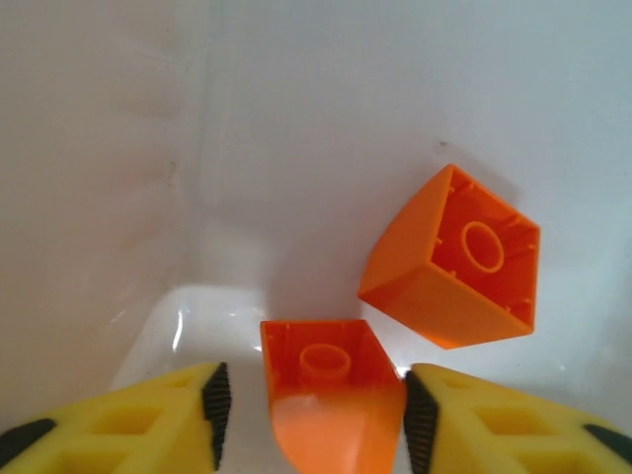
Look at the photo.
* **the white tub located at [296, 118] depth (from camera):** 10.2 centimetres
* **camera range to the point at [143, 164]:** 8.9 centimetres
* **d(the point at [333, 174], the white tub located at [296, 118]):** 1.8 centimetres
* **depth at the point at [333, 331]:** 10.1 centimetres
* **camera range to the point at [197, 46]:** 9.3 centimetres
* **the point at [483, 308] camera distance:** 8.8 centimetres
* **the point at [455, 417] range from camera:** 6.5 centimetres
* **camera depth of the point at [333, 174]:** 10.6 centimetres
